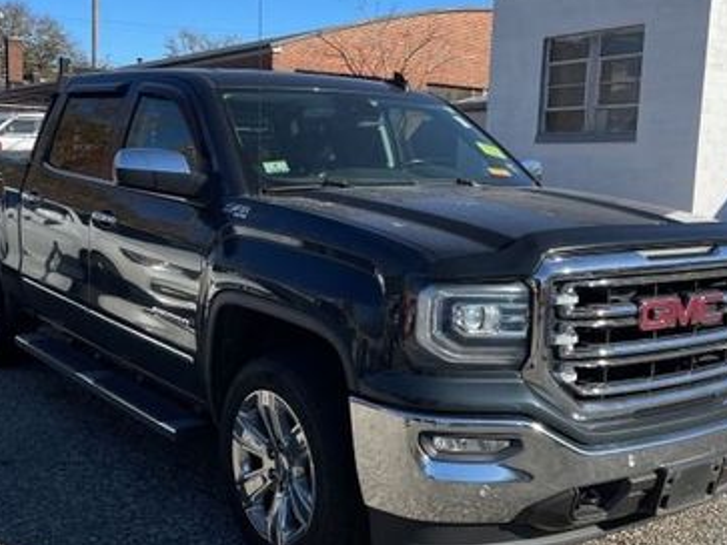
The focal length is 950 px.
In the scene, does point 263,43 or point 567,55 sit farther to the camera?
point 263,43

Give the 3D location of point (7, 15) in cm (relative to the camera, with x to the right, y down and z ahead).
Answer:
(-2378, -1715, 6446)

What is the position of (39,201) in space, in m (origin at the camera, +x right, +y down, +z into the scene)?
(-1.86, -0.41, 5.50)

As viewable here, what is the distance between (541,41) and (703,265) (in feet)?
44.4

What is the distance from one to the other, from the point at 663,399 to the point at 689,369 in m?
0.21

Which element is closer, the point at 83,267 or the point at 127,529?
the point at 127,529

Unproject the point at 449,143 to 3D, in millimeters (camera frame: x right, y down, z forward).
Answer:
(428, -642, 4765)

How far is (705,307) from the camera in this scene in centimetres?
326

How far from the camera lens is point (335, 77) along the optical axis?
5.07 m

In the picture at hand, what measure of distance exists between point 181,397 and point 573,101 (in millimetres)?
12812

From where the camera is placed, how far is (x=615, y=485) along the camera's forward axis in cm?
296

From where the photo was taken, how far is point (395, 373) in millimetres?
2842

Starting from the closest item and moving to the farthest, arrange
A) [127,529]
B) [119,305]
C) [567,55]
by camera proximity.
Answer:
[127,529] < [119,305] < [567,55]

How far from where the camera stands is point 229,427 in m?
3.64

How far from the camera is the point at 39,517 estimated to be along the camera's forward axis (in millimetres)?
3972

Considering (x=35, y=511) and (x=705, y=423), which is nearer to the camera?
(x=705, y=423)

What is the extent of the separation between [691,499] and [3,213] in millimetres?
4561

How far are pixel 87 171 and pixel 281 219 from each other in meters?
1.99

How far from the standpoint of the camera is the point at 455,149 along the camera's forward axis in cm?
474

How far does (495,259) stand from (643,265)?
1.71 feet

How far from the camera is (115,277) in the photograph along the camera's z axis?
15.1 ft

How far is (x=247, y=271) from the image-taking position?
352 centimetres

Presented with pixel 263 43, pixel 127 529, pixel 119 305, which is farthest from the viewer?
pixel 263 43
